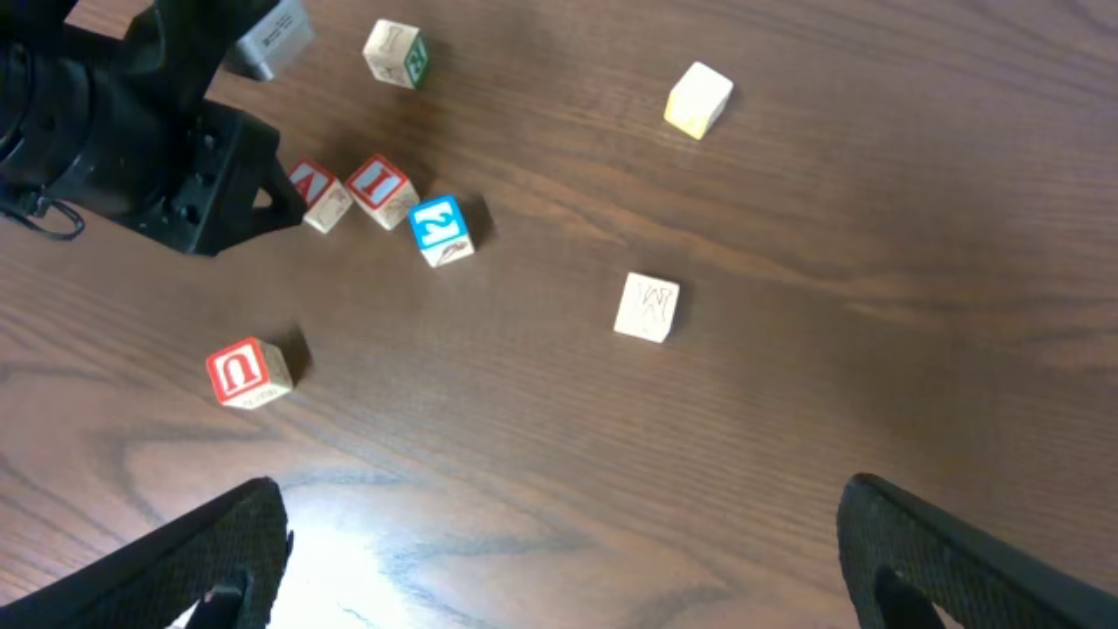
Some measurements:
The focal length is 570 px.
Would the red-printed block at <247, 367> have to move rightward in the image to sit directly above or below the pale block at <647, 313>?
yes
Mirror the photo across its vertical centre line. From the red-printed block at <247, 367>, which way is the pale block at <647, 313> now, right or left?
left
